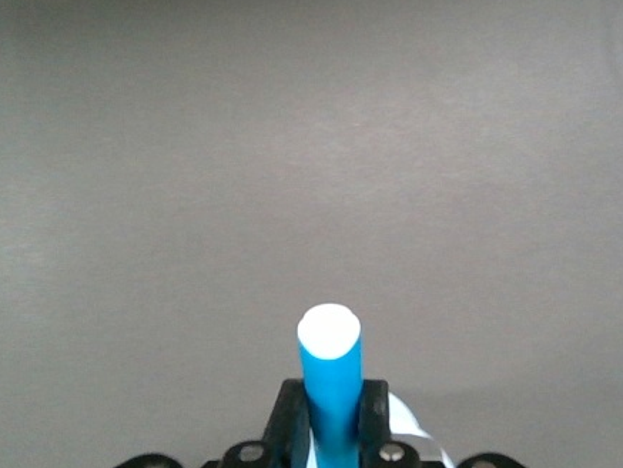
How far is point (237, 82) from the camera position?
33.7 cm

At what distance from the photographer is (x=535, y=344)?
0.314 metres

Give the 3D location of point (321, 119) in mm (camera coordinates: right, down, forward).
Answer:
(7, -69, 333)

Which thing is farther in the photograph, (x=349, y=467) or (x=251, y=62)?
(x=251, y=62)

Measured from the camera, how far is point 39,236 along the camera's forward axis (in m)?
0.328

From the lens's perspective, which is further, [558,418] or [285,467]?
[558,418]

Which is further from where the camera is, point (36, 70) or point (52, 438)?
point (36, 70)

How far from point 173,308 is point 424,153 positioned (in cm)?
17.2

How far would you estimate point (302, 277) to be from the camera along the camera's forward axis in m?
0.322

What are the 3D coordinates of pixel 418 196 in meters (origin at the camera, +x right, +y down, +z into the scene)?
(0.064, -0.023, 0.326)

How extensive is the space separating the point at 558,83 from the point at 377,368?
0.209m

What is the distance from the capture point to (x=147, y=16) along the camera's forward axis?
34.3cm

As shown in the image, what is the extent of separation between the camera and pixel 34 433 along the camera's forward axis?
315mm

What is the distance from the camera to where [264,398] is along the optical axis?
1.031 ft

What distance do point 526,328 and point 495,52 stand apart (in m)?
0.172

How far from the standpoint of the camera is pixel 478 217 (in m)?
0.324

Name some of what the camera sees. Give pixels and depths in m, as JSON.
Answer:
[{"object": "blue marker", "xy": [332, 431], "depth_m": 0.151}]

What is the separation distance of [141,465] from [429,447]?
0.112 m
